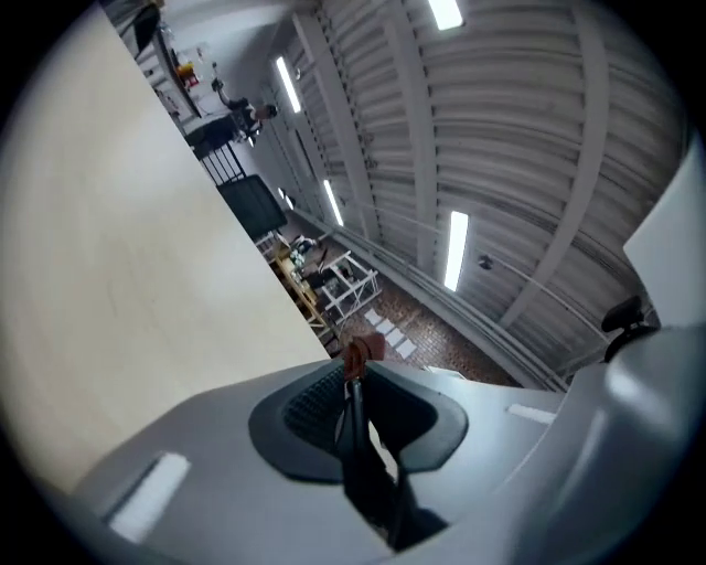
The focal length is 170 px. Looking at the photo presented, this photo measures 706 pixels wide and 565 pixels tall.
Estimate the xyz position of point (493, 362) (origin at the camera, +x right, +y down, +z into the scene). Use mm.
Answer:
(2382, 1408, 2106)

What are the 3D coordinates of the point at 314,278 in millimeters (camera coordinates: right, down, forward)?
(-551, -1, 2476)

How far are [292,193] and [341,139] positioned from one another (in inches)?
121.30

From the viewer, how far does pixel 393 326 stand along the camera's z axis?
10.160ft

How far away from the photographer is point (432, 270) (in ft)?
11.091

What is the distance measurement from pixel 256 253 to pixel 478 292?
328.9cm

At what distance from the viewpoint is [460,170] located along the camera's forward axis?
1640mm

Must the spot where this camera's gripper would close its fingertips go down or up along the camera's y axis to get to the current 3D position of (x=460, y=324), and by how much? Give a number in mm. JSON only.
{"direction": "down", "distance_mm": 799}

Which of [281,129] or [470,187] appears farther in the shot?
[281,129]

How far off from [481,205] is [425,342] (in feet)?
7.706

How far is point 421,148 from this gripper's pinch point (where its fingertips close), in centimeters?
247.0

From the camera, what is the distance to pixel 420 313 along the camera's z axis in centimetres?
311.2

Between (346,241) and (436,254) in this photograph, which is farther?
(346,241)

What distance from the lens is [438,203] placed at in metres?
2.252

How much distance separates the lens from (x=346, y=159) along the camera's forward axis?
111.04 inches

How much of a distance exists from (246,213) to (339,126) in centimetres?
272.7

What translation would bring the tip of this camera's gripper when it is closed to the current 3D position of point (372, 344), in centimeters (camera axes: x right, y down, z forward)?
(1.4, 1.6, 5.7)

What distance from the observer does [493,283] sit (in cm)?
214.5

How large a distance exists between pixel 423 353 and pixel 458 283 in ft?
4.513

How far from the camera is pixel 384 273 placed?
12.943ft

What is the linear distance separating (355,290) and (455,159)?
2741 mm

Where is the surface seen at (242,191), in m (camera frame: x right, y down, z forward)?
(-0.768, -0.615, 0.968)

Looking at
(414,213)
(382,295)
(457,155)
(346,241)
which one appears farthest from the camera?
(346,241)

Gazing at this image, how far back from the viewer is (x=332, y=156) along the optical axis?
11.771ft

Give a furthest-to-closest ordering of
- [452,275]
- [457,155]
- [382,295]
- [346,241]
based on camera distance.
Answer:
[346,241] > [382,295] > [452,275] > [457,155]

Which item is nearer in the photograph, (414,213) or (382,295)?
(414,213)

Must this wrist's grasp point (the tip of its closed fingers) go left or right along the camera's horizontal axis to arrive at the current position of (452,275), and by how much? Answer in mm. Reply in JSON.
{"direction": "right", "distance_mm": 1390}
